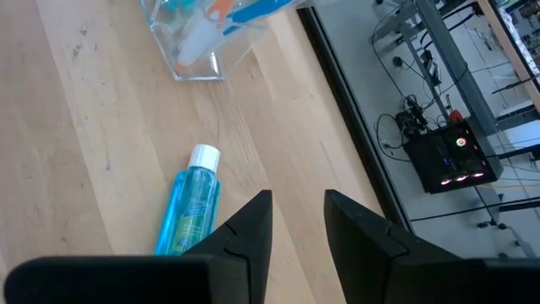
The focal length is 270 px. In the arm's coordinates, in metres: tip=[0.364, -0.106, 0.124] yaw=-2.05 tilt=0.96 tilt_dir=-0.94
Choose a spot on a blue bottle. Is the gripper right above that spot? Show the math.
Blue bottle: pixel (191, 211)
Spot straight below the gripper: (194, 242)
Offset right in the picture ~ -0.012 m
Offset up in the picture ~ 0.017 m
Picture right, in the arm's axes = (cos(yaw), sin(yaw)) = (cos(-2.05), sin(-2.05)) = (-0.461, -0.887)
Picture up, in the arm's axes = (-sin(yaw), cos(yaw)) = (0.887, -0.461)
Move = offset right * picture right + offset up * picture up = -0.012 * (-0.461, -0.887) + 0.017 * (0.887, -0.461) = (0.021, 0.003) m
Target = tip + move = (0.364, -0.106) + (0.021, 0.003) = (0.385, -0.103) m
Distance to move = sqrt(0.021**2 + 0.003**2) = 0.021 m
Lined up (within 0.02 m)? 0.021 >= 0.02, so no
